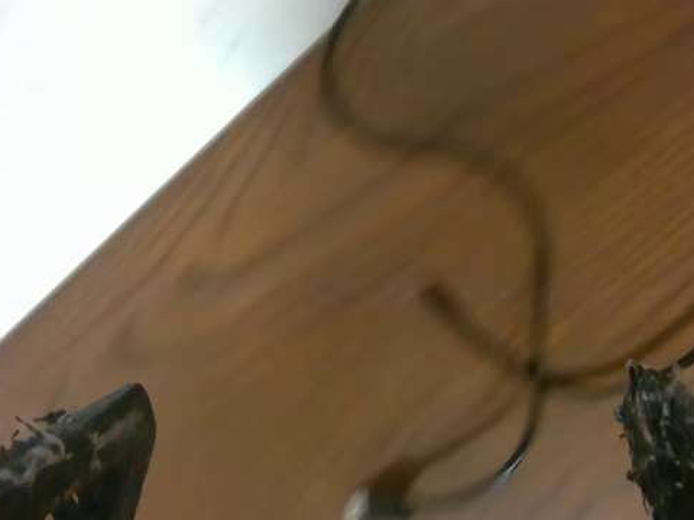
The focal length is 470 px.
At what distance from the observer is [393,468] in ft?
0.858

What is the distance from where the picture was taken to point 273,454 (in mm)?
289

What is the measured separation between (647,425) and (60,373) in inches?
15.38

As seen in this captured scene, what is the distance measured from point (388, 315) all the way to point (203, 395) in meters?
0.136

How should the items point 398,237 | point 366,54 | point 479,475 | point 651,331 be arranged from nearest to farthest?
point 651,331
point 479,475
point 398,237
point 366,54

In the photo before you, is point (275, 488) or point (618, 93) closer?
point (618, 93)

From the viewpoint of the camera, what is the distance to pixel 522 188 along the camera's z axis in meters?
0.256

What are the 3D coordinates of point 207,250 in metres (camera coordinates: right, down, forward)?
(-0.095, -0.007, 0.328)

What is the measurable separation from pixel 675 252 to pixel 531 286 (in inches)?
2.83

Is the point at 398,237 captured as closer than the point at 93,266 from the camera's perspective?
Yes

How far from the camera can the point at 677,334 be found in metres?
0.219

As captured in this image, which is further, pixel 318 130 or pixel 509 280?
pixel 318 130

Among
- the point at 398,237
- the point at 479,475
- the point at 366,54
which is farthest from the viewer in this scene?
the point at 366,54

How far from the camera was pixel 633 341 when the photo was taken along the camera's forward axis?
0.226m

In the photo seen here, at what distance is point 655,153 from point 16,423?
46.9 centimetres

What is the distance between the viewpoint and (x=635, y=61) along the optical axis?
24.4 cm

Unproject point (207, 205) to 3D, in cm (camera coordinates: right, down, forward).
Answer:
(-9.7, -3.8, 33.4)

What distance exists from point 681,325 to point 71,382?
39.5 centimetres

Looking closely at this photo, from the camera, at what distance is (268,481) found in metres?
0.288

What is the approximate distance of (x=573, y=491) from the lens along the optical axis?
0.227 m

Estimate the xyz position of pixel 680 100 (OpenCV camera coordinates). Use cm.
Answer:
(17.4, -8.4, 23.3)

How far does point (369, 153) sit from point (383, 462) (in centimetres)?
18.4

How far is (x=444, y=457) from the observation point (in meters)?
0.252
